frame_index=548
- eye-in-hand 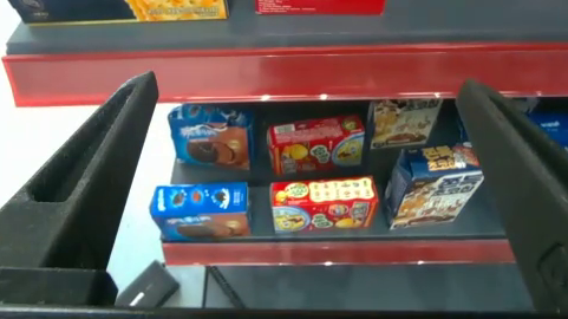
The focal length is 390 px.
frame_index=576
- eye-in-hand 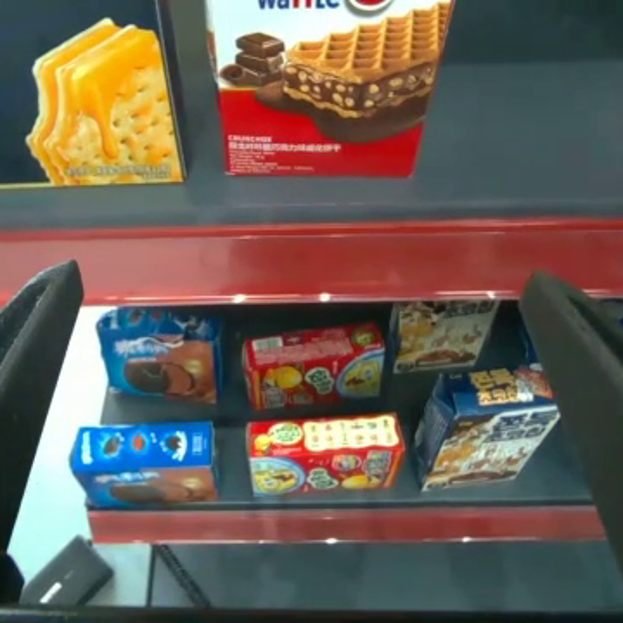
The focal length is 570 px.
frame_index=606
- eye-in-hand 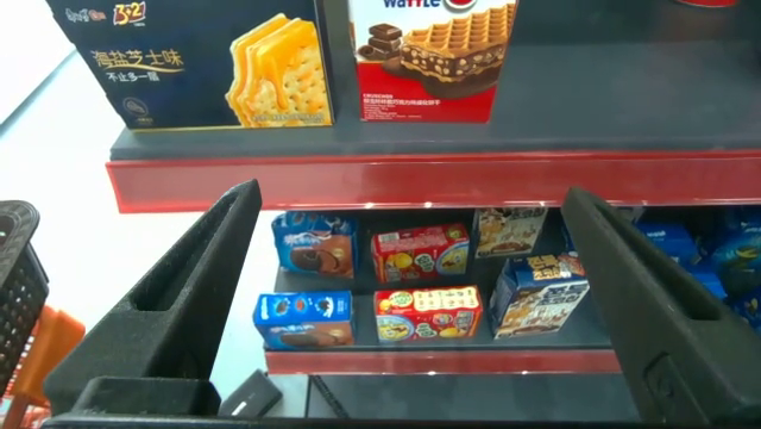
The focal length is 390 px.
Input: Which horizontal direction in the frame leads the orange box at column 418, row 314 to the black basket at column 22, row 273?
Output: left
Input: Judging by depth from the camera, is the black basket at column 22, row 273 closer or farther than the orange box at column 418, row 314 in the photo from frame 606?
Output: closer
